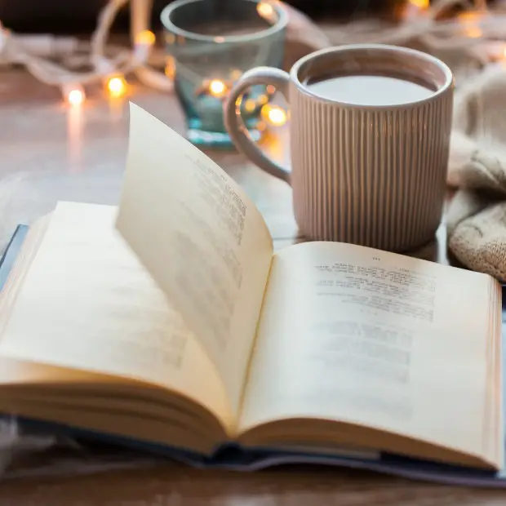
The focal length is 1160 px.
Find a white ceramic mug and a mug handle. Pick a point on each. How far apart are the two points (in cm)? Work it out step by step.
White ceramic mug: pixel (360, 145), depth ≈ 57.1 cm
Mug handle: pixel (238, 122), depth ≈ 62.8 cm
Gap across the image ≈ 6.3 cm
Depth gap = 62.8 − 57.1 = 5.7 cm
Distance = √(gap across the image² + depth gap²) = √(6.3² + 5.7²) = 8.5 cm
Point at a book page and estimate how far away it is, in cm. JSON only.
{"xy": [197, 241], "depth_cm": 52.2}
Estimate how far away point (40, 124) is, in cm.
75.1
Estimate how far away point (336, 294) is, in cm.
55.2
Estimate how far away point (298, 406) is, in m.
0.49
